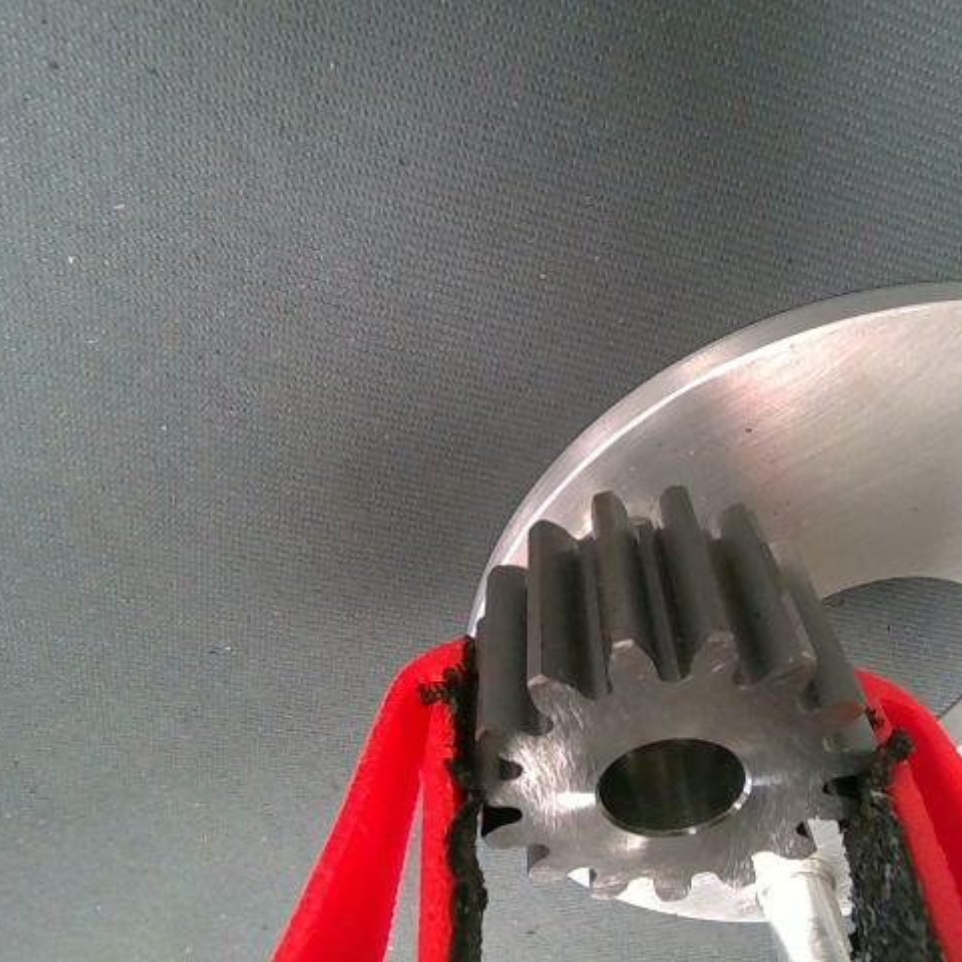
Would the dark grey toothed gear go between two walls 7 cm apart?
Yes.
